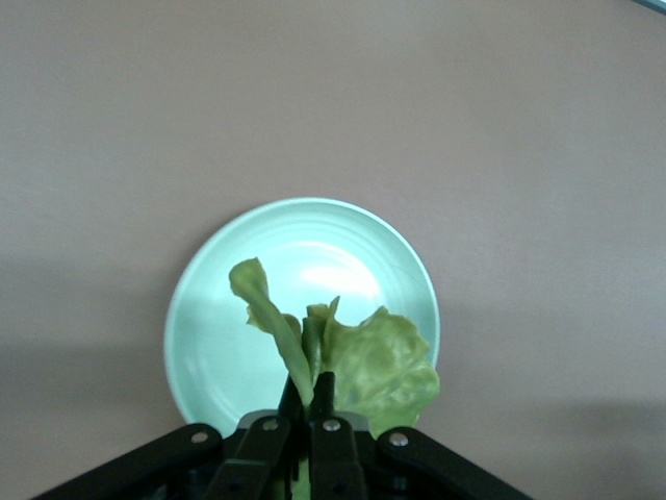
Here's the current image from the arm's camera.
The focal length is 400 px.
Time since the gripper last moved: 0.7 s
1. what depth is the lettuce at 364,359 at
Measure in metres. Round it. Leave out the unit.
0.15
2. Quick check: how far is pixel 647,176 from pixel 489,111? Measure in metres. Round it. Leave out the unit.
0.20
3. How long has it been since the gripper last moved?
0.7 s
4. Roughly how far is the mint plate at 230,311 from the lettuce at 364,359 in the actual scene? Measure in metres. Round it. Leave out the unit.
0.16
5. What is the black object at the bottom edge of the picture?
A robotic gripper
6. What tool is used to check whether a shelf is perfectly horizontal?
A spirit level
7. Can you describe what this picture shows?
A black gripper holds a piece of leafy green lettuce above a round mint-coloured plate on a plain greyish surface.
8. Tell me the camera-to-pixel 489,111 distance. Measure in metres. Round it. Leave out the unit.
0.35
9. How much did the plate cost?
I can't tell the plate's price from a photo.
